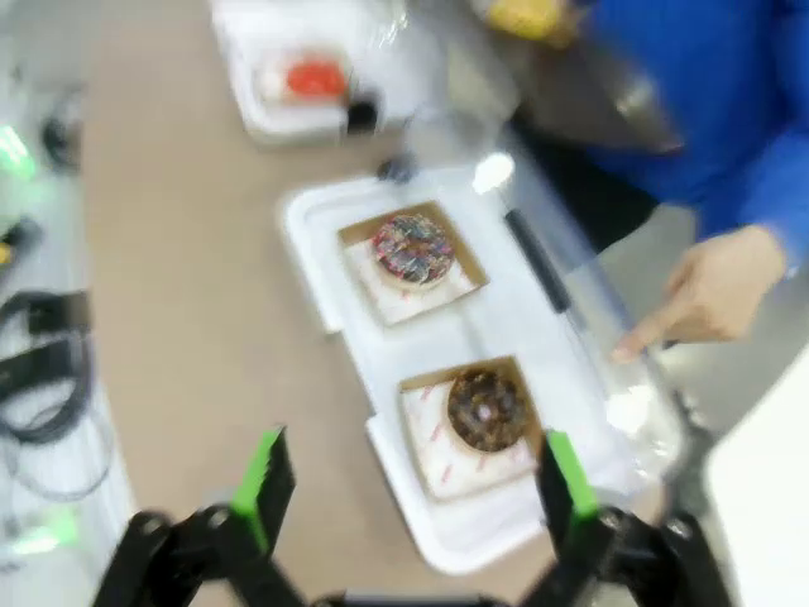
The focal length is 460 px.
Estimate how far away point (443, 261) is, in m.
0.522
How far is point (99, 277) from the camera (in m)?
0.450
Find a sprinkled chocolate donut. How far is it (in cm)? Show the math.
Location: (413, 252)
Opposite edges: (386, 223), (441, 278)
Span in the image = sqrt((441 - 386)**2 + (278 - 223)**2) = 78 px
Real span ~ 9.1 cm
Distance from the camera = focal length * real span / span in the image = 460 * 9.1 / 78 = 53.7 cm
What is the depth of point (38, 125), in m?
0.615
